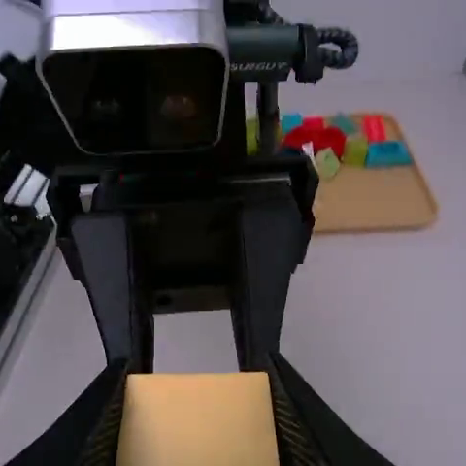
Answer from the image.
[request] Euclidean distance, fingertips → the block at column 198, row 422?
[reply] 13 millimetres
